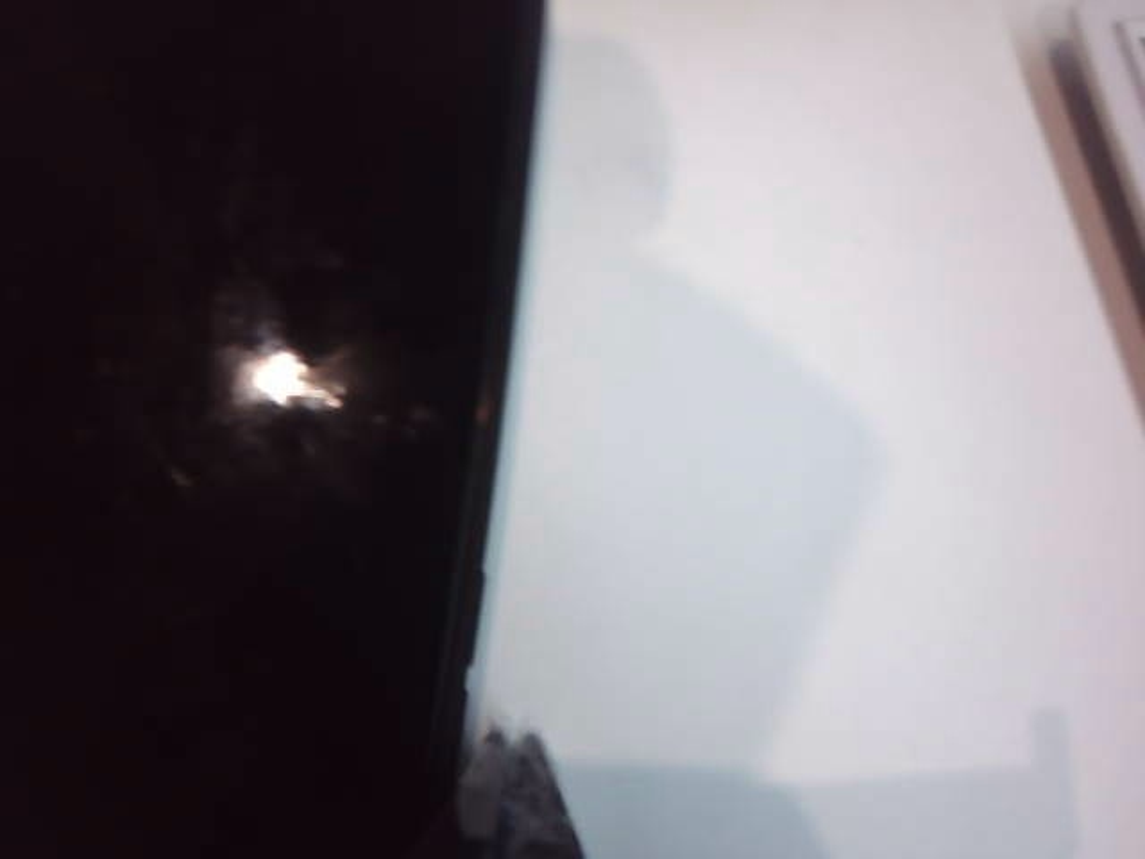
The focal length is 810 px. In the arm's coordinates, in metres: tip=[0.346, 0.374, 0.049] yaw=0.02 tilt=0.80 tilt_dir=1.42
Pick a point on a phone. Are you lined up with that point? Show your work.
Phone: pixel (235, 450)
Going straight down, the gripper lands at: (500, 732)
Offset right in the picture ≈ -0.035 m
Offset up in the picture ≈ 0.035 m
Picture right, in the arm's axes = (cos(yaw), sin(yaw)) = (cos(0.02), sin(0.02)) = (1.000, 0.020)
Picture up, in the arm's axes = (-sin(yaw), cos(yaw)) = (-0.020, 1.000)
Move = offset right * picture right + offset up * picture up = -0.035 * (1.000, 0.020) + 0.035 * (-0.020, 1.000) = (-0.036, 0.034) m
Target = tip + move = (0.346, 0.374) + (-0.036, 0.034) = (0.310, 0.408) m
Distance to move = sqrt((-0.036)^2 + 0.034^2) = 0.050 m
Lined up (within 0.02 m)? 0.050 >= 0.02, so no
